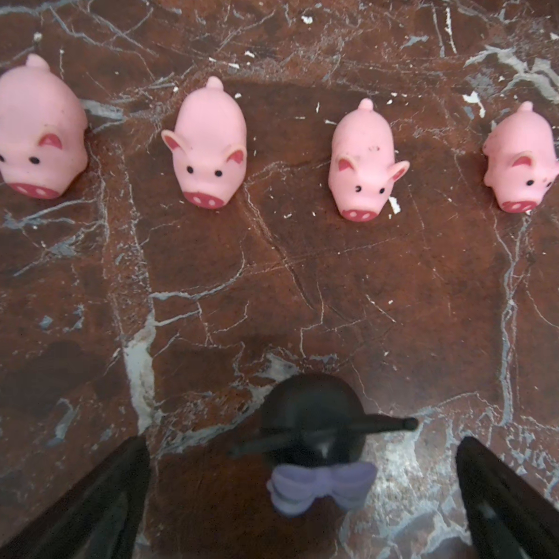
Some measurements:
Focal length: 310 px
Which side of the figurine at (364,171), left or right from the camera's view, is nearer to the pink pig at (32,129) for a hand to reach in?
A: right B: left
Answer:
B
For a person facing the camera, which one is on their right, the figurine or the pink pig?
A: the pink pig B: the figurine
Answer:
A
